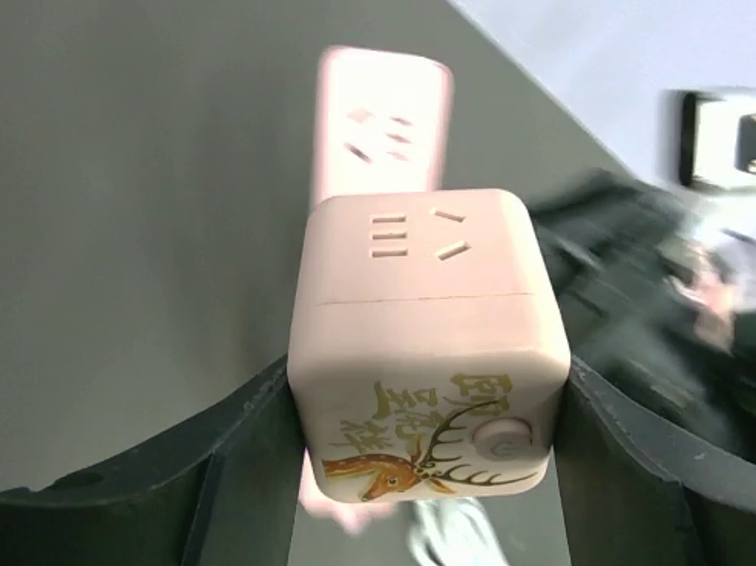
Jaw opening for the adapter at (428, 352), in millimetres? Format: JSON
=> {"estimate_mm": 55}
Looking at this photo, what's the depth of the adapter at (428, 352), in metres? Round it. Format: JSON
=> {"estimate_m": 0.11}
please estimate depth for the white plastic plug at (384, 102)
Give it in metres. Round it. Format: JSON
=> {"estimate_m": 0.21}
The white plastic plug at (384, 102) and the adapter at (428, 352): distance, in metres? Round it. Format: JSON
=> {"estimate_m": 0.13}
